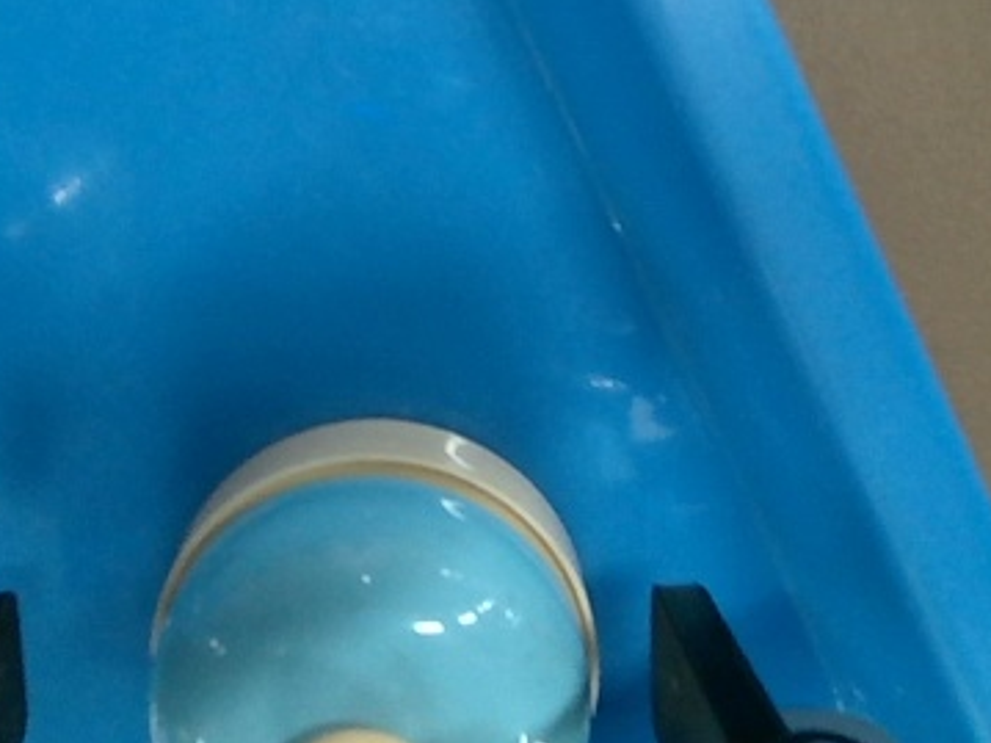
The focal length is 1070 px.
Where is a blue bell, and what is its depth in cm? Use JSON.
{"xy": [374, 661], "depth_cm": 12.5}
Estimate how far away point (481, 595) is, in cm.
12.8
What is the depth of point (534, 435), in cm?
15.5
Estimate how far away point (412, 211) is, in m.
0.151
